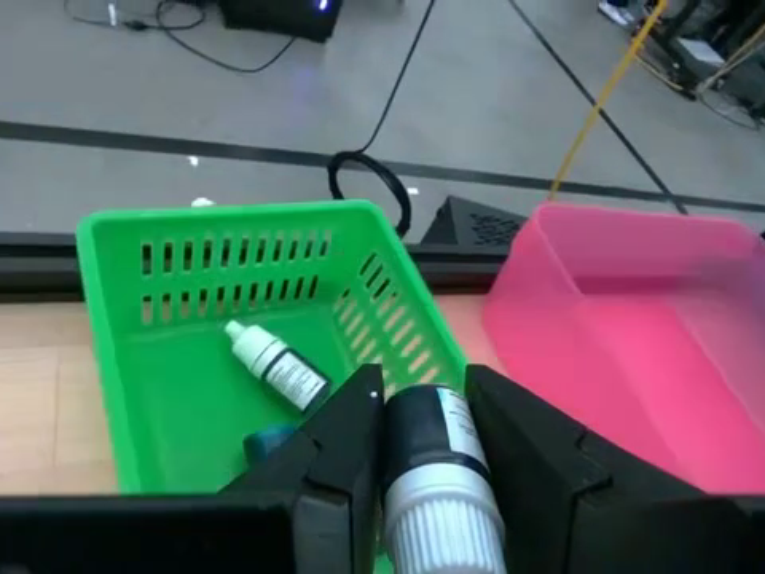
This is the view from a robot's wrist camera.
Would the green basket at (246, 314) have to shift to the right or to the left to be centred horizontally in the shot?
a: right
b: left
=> a
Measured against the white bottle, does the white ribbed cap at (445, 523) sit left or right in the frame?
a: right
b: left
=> a
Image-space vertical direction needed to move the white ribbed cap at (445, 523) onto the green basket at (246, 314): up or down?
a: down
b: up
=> b
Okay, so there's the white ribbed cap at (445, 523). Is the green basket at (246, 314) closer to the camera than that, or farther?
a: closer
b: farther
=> b
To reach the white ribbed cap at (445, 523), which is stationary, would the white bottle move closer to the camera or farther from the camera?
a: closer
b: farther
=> a
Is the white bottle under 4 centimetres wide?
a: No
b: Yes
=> b
